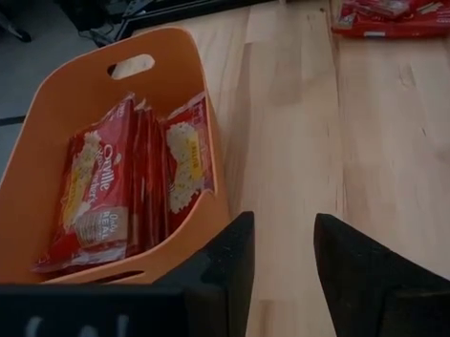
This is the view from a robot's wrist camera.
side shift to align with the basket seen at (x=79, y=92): 23 centimeters left
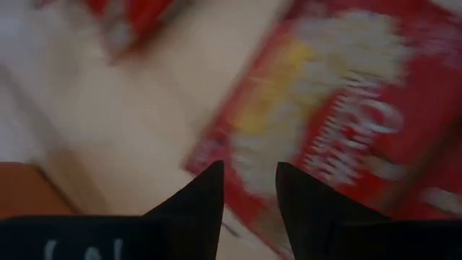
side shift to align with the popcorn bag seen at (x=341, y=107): 5 centimeters right
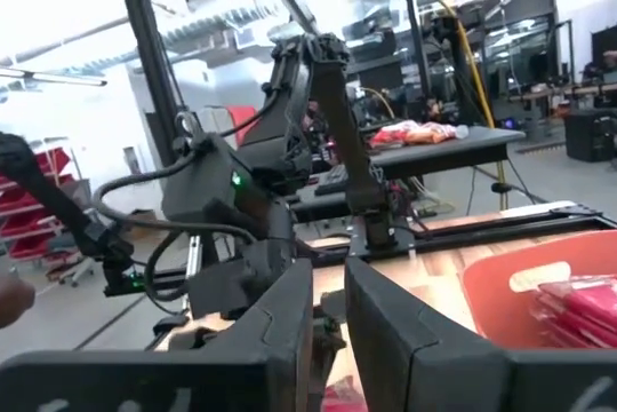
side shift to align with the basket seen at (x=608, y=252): 28 centimeters right
